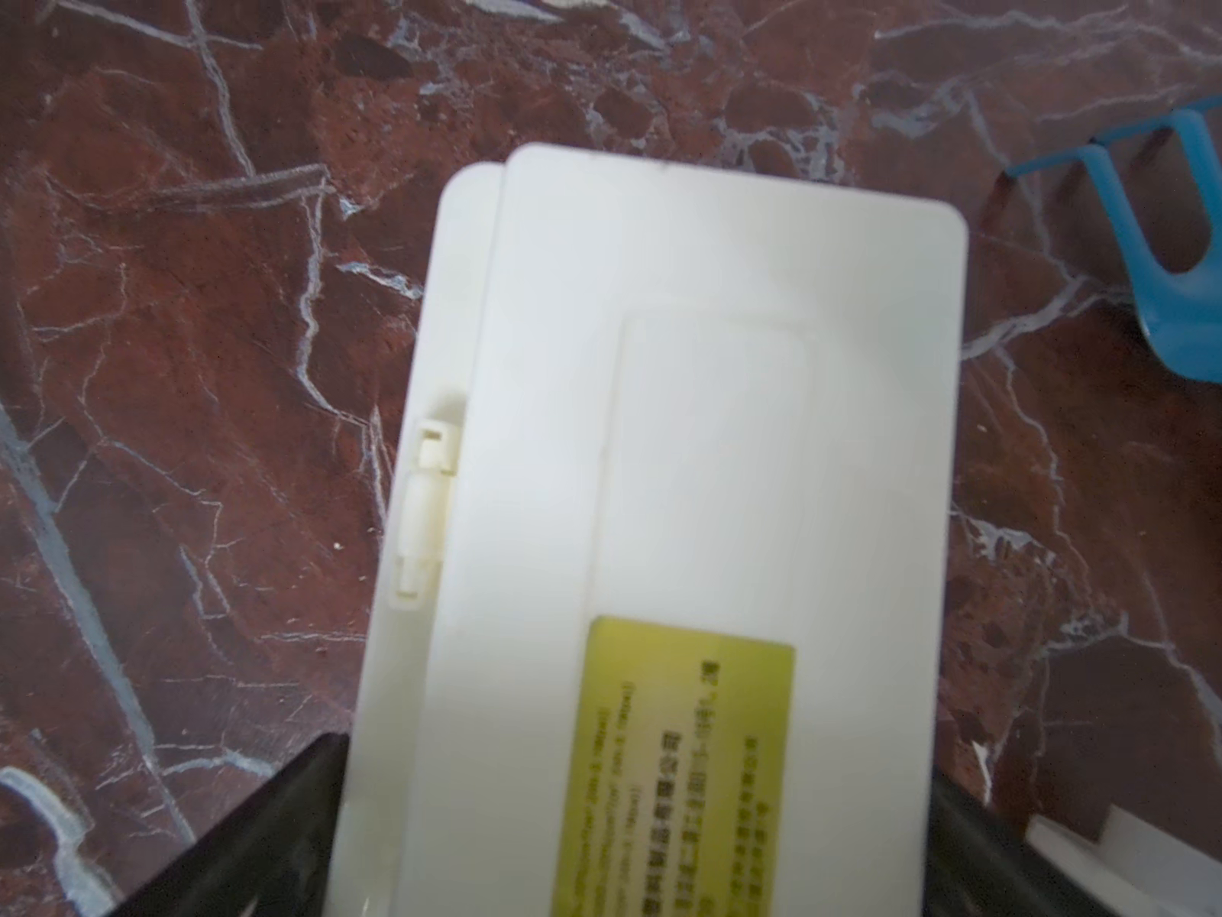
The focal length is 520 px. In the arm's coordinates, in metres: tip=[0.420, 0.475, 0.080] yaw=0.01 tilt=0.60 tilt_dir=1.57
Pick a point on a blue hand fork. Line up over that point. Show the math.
Blue hand fork: pixel (1199, 338)
Going straight down, the gripper lands at: (608, 756)
Gap right in the image ≈ 0.179 m
Gap up in the image ≈ 0.094 m
Image right, in the arm's axes = (cos(yaw), sin(yaw)) = (cos(0.01), sin(0.01)) = (1.000, 0.010)
Image up, in the arm's axes = (-sin(yaw), cos(yaw)) = (-0.010, 1.000)
Move = gap right * image right + gap up * image up = 0.179 * (1.000, 0.010) + 0.094 * (-0.010, 1.000) = (0.178, 0.096) m
Goal = tip + move = (0.420, 0.475) + (0.178, 0.096) = (0.598, 0.571) m
Length of the move = sqrt(0.178^2 + 0.096^2) = 0.202 m
Lined up already (within 0.02 m)? 0.202 >= 0.02, so no
